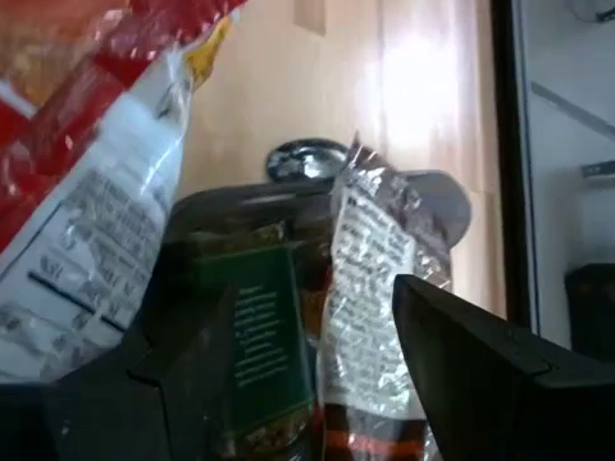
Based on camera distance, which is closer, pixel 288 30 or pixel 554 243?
pixel 288 30

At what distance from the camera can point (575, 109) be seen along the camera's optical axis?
2.63 meters

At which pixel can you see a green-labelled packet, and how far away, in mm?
(259, 334), 147 mm

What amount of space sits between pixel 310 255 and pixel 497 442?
103 millimetres

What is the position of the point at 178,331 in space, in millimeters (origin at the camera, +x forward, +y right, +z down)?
(73, -23, 18)

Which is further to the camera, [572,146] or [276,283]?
[572,146]

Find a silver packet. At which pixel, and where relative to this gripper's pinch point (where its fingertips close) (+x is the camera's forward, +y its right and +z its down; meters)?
[369, 282], offset (0.016, 0.014, -0.003)

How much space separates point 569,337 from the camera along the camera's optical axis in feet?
7.64

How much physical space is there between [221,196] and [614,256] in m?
3.25

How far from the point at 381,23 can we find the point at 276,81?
0.10m

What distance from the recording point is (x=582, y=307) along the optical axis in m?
2.31

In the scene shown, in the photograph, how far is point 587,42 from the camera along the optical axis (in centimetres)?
277.8

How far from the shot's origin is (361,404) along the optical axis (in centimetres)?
11.2

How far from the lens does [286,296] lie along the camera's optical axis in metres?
0.15

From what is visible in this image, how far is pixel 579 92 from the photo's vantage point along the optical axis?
266.3cm

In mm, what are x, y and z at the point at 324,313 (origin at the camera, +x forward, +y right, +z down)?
(115, 5, 23)

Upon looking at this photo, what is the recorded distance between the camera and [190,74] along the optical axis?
0.07 meters

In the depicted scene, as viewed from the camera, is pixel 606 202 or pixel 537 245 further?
pixel 606 202

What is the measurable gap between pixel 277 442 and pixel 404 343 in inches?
2.93
